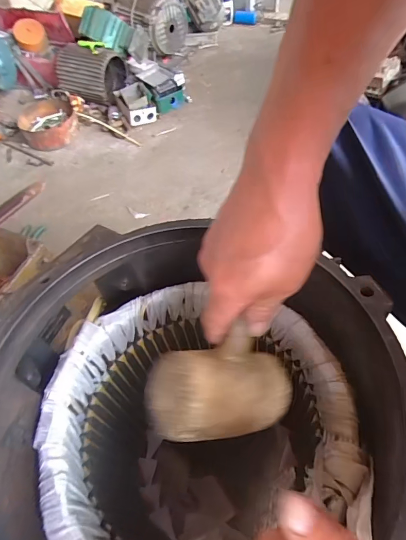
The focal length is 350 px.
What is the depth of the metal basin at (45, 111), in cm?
122.6
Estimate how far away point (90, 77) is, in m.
1.202
